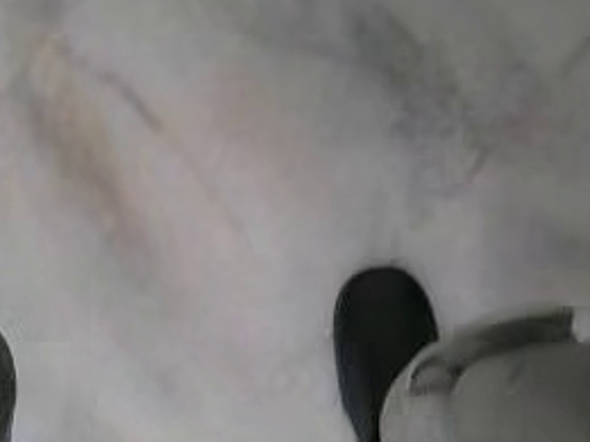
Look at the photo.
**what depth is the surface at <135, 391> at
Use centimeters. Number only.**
60.2

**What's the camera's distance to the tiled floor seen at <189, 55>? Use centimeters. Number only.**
61.1

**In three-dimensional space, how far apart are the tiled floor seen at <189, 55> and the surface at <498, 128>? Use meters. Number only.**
0.205

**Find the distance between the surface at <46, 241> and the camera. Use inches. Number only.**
23.8

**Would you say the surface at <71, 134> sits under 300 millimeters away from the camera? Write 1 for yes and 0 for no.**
0

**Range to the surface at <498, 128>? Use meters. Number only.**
0.611

